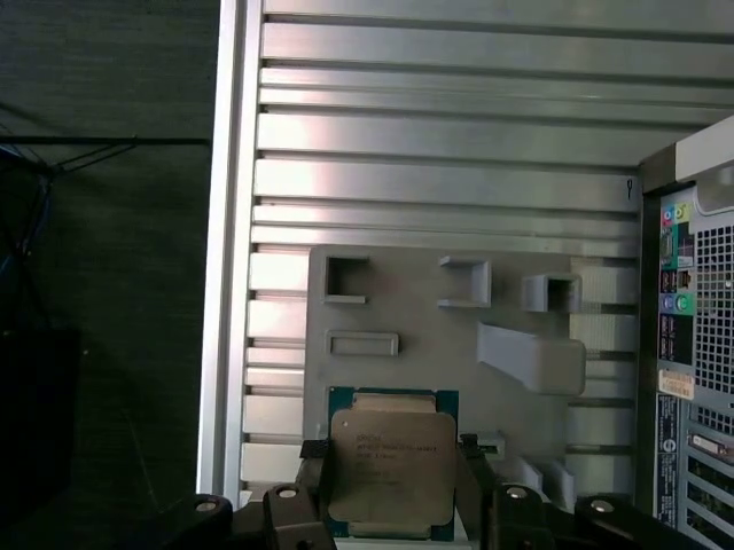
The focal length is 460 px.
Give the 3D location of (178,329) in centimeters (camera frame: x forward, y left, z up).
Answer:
(123.1, 50.6, -13.5)

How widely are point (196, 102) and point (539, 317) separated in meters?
1.204

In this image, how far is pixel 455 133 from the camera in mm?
390

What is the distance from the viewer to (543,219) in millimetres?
388

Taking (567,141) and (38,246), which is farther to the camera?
(38,246)

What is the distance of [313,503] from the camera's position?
105 mm

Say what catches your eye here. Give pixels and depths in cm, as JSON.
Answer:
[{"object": "cpu", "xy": [391, 471], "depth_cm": 15.3}, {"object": "grey plastic fixture", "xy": [436, 344], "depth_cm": 37.6}]

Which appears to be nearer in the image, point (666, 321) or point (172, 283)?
point (666, 321)

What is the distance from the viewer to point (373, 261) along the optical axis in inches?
14.93

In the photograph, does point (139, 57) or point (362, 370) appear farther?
point (139, 57)

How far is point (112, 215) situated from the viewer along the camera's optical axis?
1.247 m

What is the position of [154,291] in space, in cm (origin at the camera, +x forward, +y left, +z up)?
(123.6, 57.4, -3.2)

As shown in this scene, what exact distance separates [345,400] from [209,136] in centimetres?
125.0

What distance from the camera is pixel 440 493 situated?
0.153 metres

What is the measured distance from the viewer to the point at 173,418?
1.217 meters

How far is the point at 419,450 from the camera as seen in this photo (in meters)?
0.154

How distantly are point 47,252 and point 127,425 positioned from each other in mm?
524

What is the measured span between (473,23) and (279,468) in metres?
0.416
